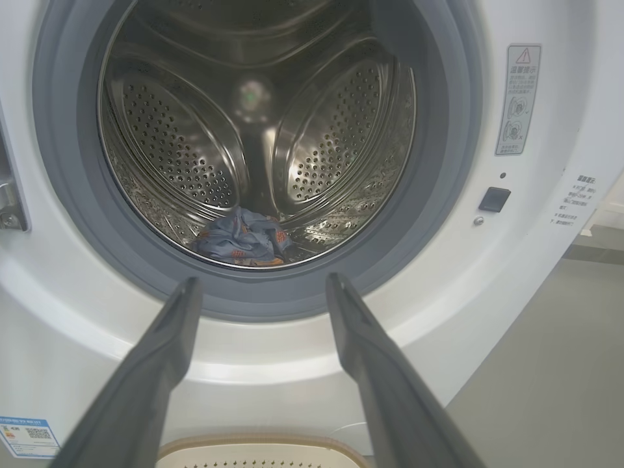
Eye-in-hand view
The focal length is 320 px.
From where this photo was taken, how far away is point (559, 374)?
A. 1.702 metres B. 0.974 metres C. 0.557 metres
B.
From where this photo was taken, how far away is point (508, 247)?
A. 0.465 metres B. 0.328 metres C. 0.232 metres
B.
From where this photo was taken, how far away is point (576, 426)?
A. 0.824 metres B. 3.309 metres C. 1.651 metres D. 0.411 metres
A.
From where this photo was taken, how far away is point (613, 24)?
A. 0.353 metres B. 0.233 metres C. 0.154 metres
B.
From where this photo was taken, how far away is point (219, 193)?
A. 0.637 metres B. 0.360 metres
A.
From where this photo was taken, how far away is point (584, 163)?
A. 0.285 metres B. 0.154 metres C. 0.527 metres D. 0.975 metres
A.
